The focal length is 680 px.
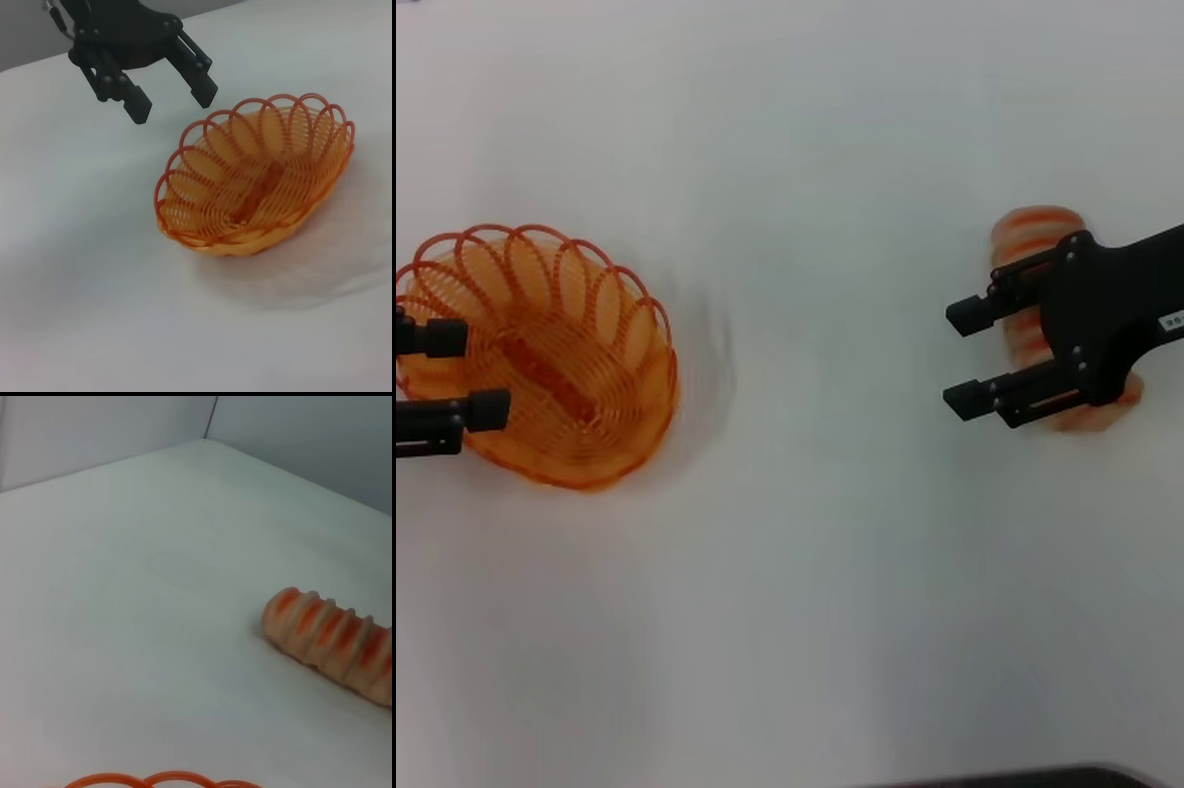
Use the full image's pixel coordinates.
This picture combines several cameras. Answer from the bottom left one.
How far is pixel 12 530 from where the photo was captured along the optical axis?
0.530 metres

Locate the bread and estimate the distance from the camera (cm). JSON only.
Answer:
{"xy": [354, 650], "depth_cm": 44.4}

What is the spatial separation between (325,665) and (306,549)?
0.221 meters

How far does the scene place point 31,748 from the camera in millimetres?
340

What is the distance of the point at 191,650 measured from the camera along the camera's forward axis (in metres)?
0.453

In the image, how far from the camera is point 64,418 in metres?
0.608

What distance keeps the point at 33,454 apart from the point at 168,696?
28.9 cm

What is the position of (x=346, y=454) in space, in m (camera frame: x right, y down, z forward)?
(0.184, -0.168, 0.838)

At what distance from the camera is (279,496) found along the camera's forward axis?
0.776 meters

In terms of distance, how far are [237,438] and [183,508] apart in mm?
259

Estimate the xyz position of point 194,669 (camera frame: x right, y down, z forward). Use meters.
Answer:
(-0.001, 0.049, 0.435)

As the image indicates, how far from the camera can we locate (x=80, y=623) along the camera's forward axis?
445 millimetres

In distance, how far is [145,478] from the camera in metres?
0.706

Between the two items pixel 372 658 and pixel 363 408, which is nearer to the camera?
pixel 372 658

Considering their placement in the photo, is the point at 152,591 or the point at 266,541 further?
the point at 266,541

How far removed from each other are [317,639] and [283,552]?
0.644 ft

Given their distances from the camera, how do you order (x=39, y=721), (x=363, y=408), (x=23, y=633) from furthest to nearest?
(x=363, y=408)
(x=23, y=633)
(x=39, y=721)

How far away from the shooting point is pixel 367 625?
0.463 meters
